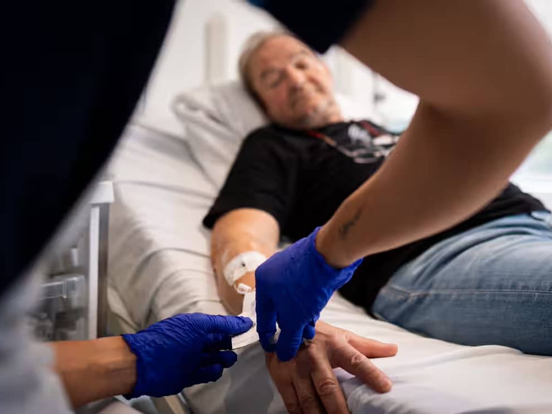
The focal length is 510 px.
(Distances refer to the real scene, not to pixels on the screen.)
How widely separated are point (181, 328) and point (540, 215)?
0.87 meters

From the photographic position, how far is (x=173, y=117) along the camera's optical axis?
183cm

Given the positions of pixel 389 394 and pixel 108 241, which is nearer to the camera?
pixel 389 394

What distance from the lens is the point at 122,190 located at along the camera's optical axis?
1292mm

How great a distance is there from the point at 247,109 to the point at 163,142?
29 cm

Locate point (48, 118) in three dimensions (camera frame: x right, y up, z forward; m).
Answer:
(-0.16, 0.06, 0.36)

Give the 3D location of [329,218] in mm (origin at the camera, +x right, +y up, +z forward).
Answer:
(130, -28, 1253)

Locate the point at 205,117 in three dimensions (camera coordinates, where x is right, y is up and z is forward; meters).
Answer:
(-0.23, 0.28, 1.63)

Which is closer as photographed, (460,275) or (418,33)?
(418,33)

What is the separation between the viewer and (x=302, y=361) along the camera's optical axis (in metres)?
0.77

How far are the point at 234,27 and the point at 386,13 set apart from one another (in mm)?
1928

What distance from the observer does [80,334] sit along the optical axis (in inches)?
40.3

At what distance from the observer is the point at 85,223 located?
3.16ft

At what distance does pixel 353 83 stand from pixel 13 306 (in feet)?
7.40

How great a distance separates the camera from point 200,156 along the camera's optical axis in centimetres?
157

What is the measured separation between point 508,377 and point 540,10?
183 cm

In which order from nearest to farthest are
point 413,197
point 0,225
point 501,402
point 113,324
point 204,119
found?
point 0,225 → point 413,197 → point 501,402 → point 113,324 → point 204,119

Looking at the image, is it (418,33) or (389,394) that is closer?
(418,33)

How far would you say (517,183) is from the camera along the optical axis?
2.19 metres

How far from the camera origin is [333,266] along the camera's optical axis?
0.65 m

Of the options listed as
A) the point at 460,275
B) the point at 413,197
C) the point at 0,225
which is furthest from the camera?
the point at 460,275

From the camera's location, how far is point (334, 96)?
5.51 feet

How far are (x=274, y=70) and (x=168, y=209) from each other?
59cm
